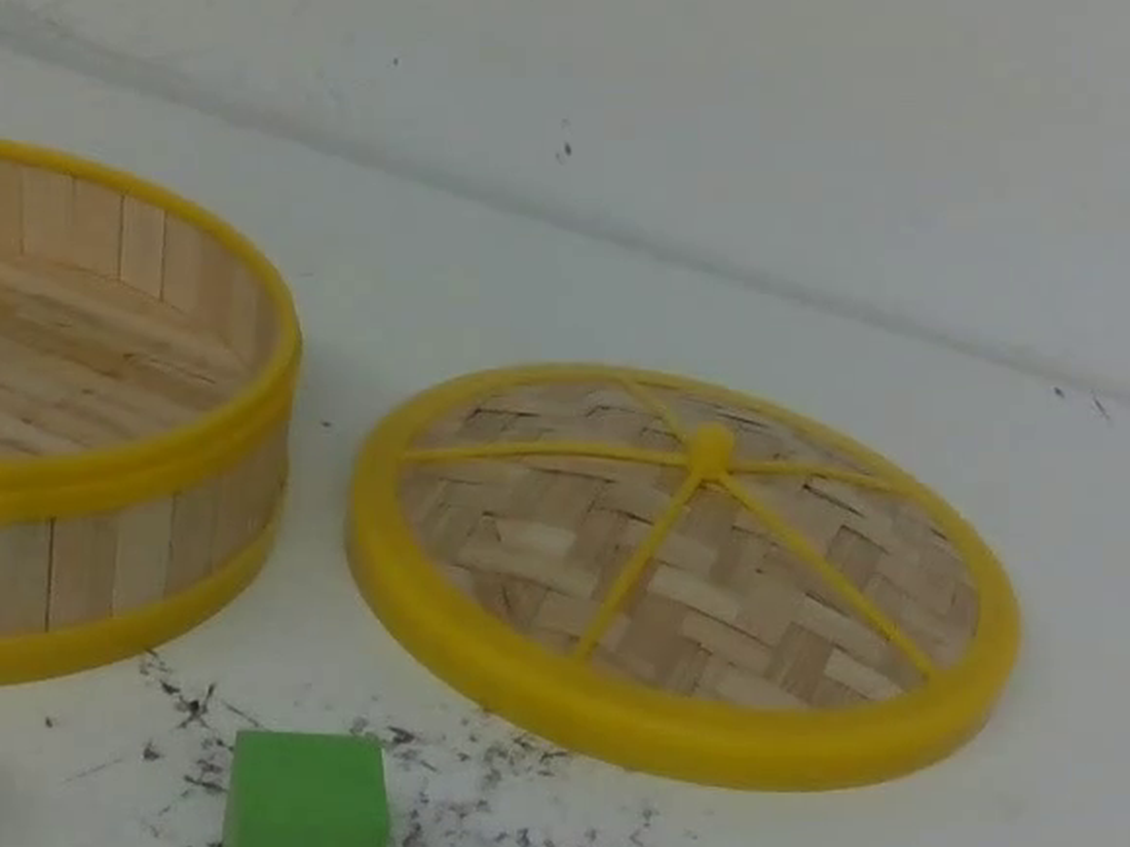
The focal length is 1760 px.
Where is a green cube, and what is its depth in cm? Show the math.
Location: (310, 818)
Opposite edges: (225, 831), (389, 838)
Apparent span = √((389 − 225)² + (838 − 831)²) = 164 px
Real span ≈ 3.7 cm
Distance = focal length × real span / apparent span = 1760 × 3.7 / 164 = 39.7 cm
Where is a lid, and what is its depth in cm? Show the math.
Location: (657, 565)
Opposite edges: (352, 485), (1008, 672)
Apparent span = √((1008 − 352)² + (672 − 485)²) = 682 px
Real span ≈ 21.1 cm
Distance = focal length × real span / apparent span = 1760 × 21.1 / 682 = 54.5 cm
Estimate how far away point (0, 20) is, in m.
0.865
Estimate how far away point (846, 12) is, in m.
0.735
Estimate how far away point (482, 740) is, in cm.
49.0
